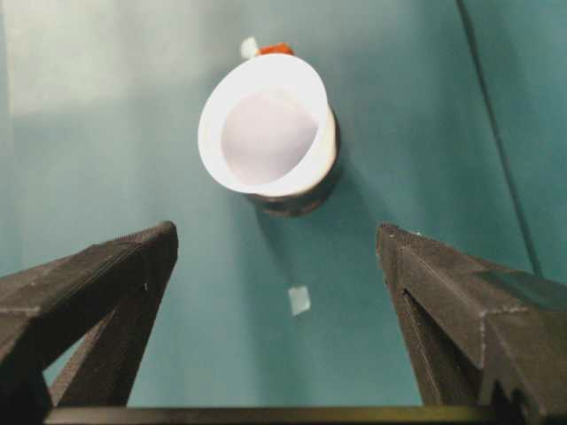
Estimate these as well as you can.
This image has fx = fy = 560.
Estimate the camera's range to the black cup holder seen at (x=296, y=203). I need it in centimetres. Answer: 33.9 cm
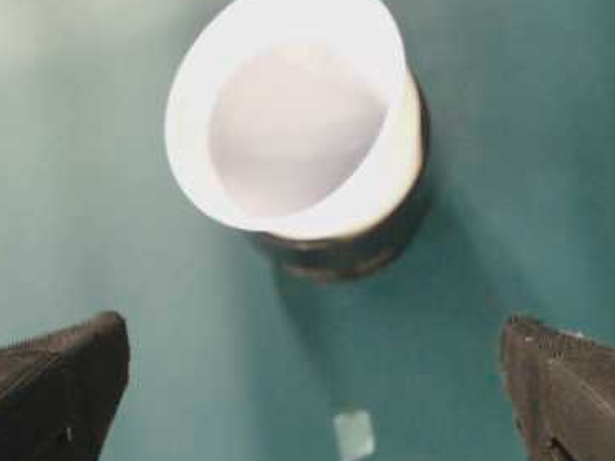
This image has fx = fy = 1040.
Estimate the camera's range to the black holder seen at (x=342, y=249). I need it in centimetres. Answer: 33.6 cm
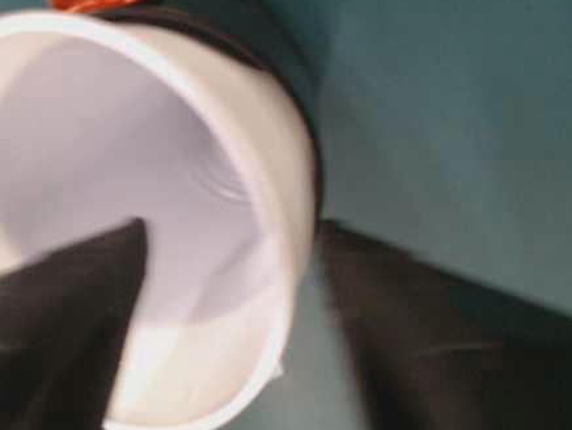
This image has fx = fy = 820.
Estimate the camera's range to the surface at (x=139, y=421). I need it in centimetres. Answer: 15.7 cm
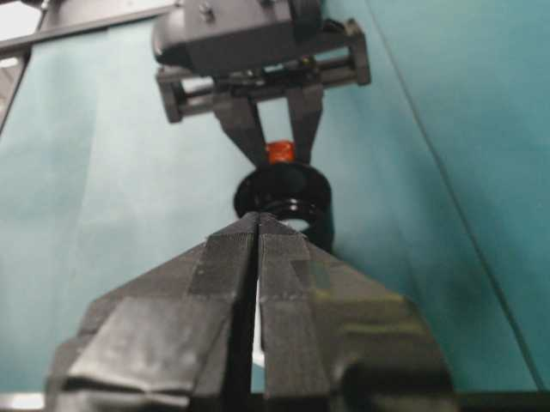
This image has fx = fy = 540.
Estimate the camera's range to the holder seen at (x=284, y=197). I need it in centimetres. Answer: 42.3 cm
